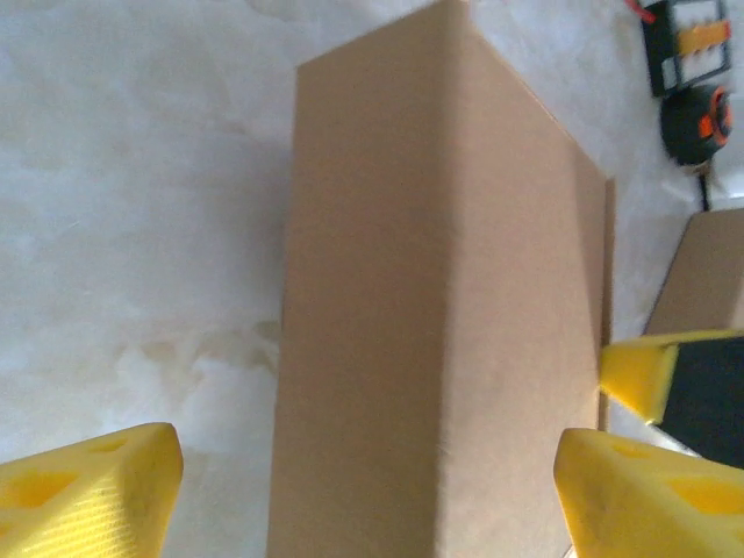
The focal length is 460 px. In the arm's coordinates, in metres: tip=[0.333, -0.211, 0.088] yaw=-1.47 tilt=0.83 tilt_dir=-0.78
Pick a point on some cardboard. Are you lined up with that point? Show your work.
Cardboard: at (701, 297)
Where the gripper would land if lowered straight down: (224, 392)
Offset right in the image ≈ 0.353 m
Offset up in the image ≈ 0.033 m
Image right, in the arm's axes = (cos(yaw), sin(yaw)) = (cos(-1.47), sin(-1.47)) = (0.101, -0.995)
Image up, in the arm's axes = (-sin(yaw), cos(yaw)) = (0.995, 0.101)
Move = offset right × image right + offset up × image up = 0.353 × (0.101, -0.995) + 0.033 × (0.995, 0.101) = (0.068, -0.348) m
Goal = tip + move = (0.333, -0.211) + (0.068, -0.348) = (0.401, -0.559) m
Distance to move = √(0.068² + (-0.348)²) = 0.355 m
Lined up (within 0.02 m)? 0.355 ≥ 0.02, so no
